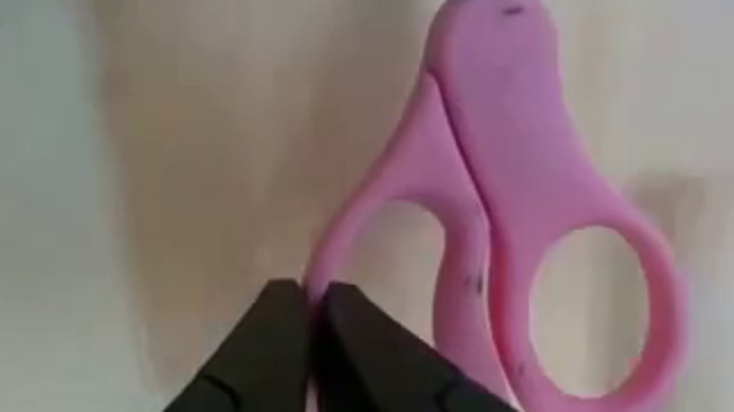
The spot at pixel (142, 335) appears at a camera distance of 11.3 centimeters.
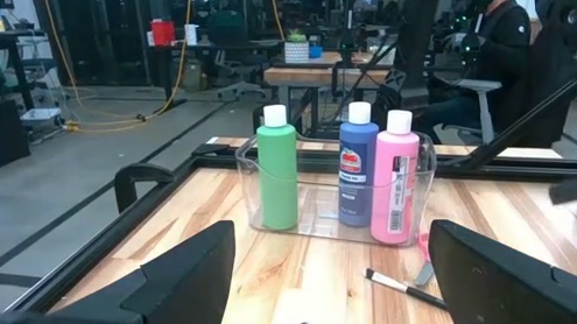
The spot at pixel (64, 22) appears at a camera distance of 473.2 centimeters.
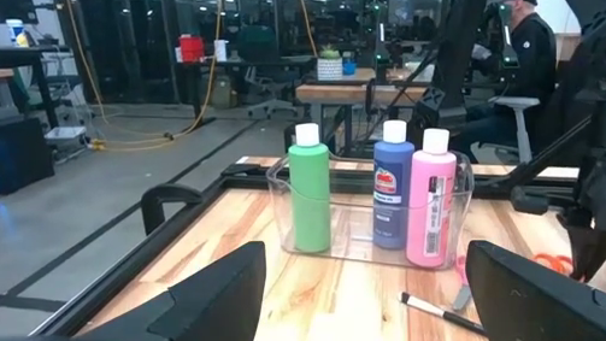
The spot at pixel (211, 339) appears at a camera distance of 6.9 centimeters.
